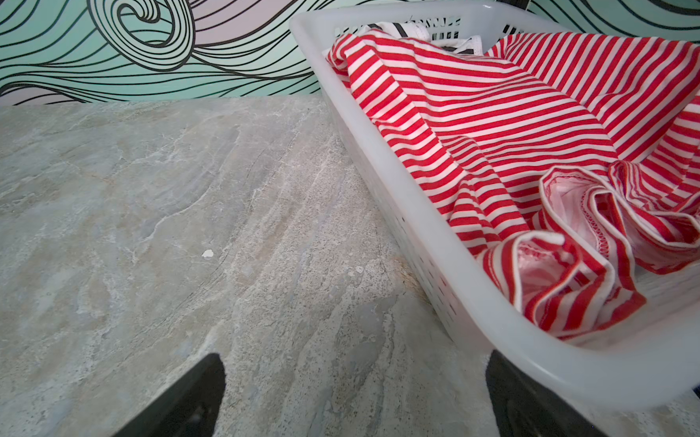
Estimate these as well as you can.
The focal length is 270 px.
sensor-to-spot at pixel 429,120 distance	0.240m.
farther item, the spot at pixel 200,40 vs the spot at pixel 215,365	The spot at pixel 200,40.
the white basket seen at 621,372 depth value	0.078m.
which farther the spot at pixel 303,140 vs the spot at pixel 278,178	The spot at pixel 303,140.
measured depth of the spot at pixel 422,426	0.151m.
